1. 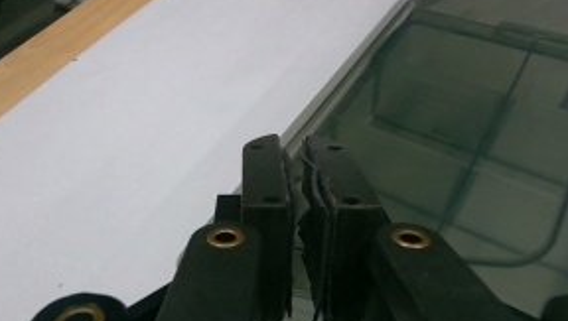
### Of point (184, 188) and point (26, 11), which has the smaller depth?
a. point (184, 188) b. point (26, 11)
a

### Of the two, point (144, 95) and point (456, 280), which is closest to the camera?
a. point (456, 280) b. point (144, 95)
a

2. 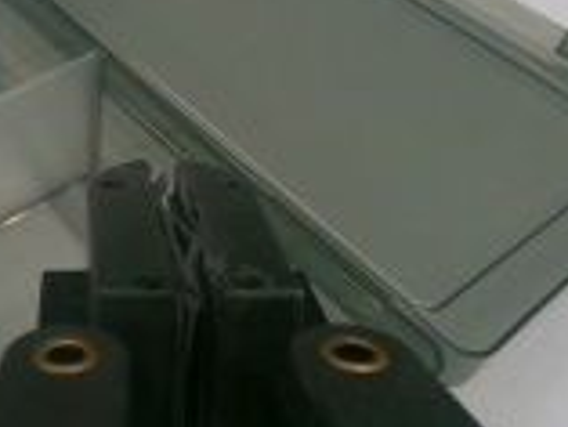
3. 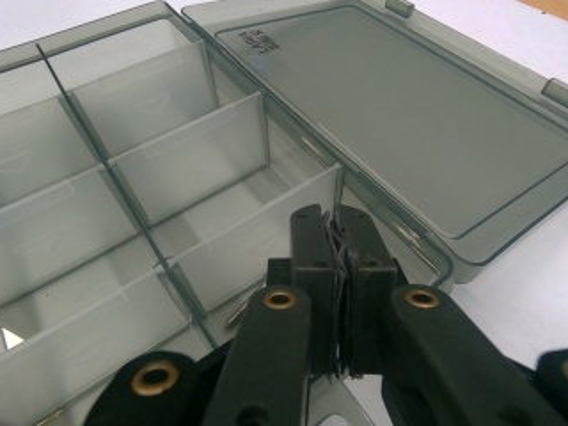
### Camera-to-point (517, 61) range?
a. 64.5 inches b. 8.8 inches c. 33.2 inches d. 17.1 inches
b

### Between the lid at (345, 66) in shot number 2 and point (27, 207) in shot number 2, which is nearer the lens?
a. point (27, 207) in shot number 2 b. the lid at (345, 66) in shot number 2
a

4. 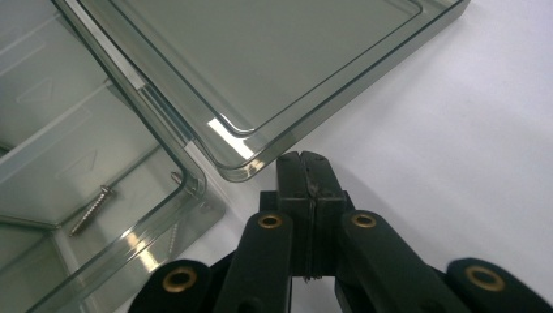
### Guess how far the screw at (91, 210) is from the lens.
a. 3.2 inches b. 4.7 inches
b

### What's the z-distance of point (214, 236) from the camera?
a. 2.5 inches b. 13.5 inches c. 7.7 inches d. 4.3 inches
d

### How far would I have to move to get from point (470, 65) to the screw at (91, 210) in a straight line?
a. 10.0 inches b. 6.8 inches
b

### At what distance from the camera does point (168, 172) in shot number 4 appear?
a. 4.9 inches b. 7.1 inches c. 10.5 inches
a

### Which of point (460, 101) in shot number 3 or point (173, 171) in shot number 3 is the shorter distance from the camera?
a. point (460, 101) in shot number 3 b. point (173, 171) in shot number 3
b

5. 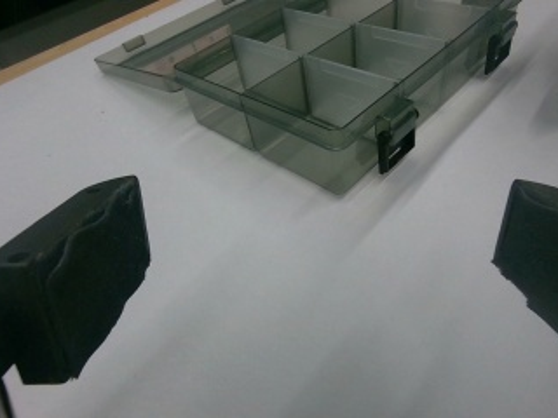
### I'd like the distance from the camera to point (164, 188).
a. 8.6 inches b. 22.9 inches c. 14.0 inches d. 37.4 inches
a

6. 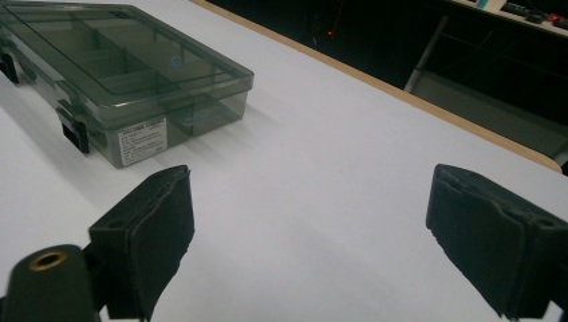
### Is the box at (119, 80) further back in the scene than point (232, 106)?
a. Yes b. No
b

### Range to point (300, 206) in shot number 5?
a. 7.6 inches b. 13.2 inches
a

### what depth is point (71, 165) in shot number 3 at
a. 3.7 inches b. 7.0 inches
b

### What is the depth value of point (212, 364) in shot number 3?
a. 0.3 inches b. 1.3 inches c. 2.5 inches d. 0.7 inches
c

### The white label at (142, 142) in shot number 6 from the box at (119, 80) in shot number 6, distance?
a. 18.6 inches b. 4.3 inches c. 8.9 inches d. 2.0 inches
d

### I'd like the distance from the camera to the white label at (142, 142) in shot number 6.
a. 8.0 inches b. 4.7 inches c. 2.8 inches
a

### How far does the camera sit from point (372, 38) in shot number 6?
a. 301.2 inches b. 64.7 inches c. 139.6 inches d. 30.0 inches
b

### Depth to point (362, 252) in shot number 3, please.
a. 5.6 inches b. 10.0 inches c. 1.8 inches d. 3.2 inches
d

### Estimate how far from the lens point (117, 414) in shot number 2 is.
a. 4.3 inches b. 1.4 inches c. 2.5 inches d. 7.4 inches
c

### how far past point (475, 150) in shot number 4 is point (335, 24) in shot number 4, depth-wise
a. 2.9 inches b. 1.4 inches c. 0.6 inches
b

